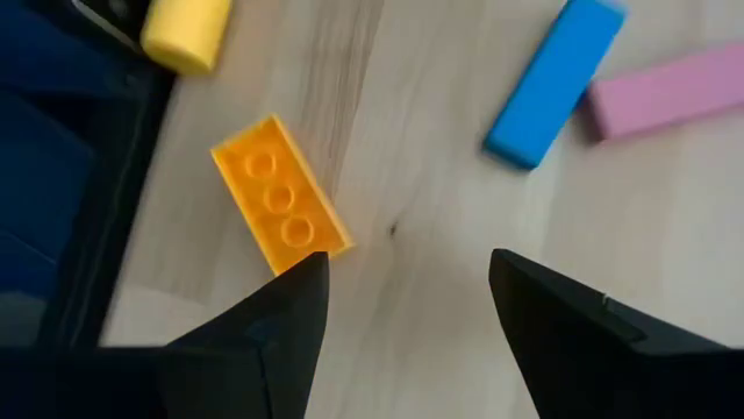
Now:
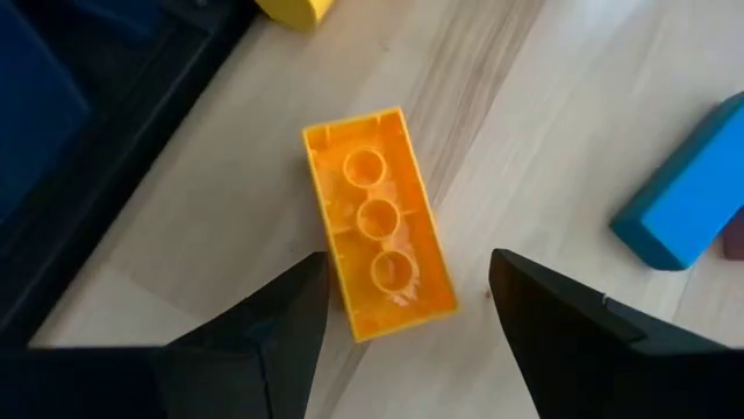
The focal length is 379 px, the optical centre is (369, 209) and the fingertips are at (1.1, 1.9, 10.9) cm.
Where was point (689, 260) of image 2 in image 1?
[540, 156]
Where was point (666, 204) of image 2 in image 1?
[512, 116]
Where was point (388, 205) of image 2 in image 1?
[283, 187]
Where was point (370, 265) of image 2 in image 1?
[281, 232]
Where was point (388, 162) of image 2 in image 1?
[276, 157]
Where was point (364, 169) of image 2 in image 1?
[262, 167]
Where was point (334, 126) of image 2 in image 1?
[232, 143]
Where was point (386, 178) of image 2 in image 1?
[279, 169]
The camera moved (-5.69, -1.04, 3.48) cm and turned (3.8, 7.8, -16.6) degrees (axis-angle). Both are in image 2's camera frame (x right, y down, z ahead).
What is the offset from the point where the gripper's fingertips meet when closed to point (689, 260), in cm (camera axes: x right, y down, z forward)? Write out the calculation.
Match in image 1: (540, 156)
Lens distortion: small
Corrected for the turn = (540, 156) rotated by (-3.8, -7.8, 16.6) degrees = (485, 224)
Disparity in x = 485 - 689 = -204 px
Pixels from centre = 485 - 369 = 116 px
Depth = (focal length * move right - pixels from centre * move ahead) / disparity = (379 * (-5.69) - 116 * 3.48) / (-204) = (-2156.51 - 403.68) / (-204) = -2560.19 / (-204) = 12.5 cm
Right of the camera = (x - centre x) * depth / focal length = (689 - 369) * 12.5 / 379 = 10.6 cm
Down from the camera = (y - centre y) * depth / focal length = (260 - 209) * 12.5 / 379 = 1.7 cm
From the fingertips = (right, down, depth) - fingertips = (10.6, 1.7, 12.5) - (1.1, 1.9, 10.9) = (9.5, -0.2, 1.6) cm
Between the fingers? no
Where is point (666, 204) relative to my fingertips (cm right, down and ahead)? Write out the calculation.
Match in image 1: (512, 116)
Lens distortion: small
Corrected for the turn = (512, 116) rotated by (-3.8, -7.8, 16.6) degrees = (471, 180)
Disparity in x = 471 - 666 = -195 px
Pixels from centre = 471 - 369 = 102 px
Depth = (focal length * move right - pixels from centre * move ahead) / disparity = (379 * (-5.69) - 102 * 3.48) / (-195) = (-2156.51 - 354.96) / (-195) = -2511.47 / (-195) = 12.9 cm
Right of the camera ~ 10.3 cm
Down from the camera ~ -0.2 cm
From the fingertips = (right, down, depth) - fingertips = (10.3, -0.2, 12.9) - (1.1, 1.9, 10.9) = (9.2, -2.1, 2.0) cm
Between the fingers? no
